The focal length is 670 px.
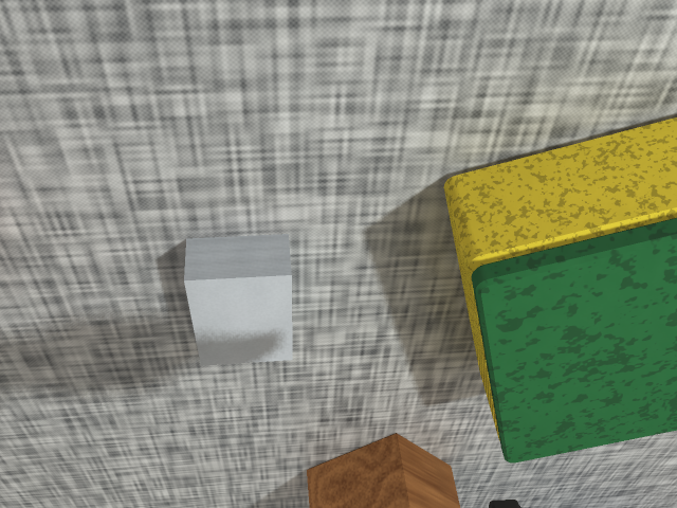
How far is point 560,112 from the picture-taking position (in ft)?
0.536

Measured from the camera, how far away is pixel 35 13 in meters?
0.130

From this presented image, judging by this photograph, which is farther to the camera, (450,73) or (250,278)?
(250,278)

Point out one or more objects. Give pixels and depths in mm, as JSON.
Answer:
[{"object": "sponge", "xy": [611, 282], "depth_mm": 154}, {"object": "block", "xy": [240, 297], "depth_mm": 180}]

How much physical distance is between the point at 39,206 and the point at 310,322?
0.089m

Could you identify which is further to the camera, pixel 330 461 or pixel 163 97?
pixel 330 461

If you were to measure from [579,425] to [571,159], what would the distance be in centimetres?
9.0

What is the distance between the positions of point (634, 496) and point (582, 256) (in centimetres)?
28.3

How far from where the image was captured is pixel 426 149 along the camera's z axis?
0.168 meters

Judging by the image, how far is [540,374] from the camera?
183 millimetres

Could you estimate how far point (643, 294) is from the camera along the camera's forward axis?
0.159 m

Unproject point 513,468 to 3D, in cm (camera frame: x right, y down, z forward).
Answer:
(8.4, 10.3, 32.5)

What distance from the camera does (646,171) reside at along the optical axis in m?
0.158

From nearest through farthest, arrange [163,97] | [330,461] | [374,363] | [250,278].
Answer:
[163,97] < [250,278] < [374,363] < [330,461]

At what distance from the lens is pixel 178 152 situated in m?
0.160

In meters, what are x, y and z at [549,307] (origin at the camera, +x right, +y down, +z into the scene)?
(0.050, 0.013, 0.159)

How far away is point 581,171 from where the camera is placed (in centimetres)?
16.3
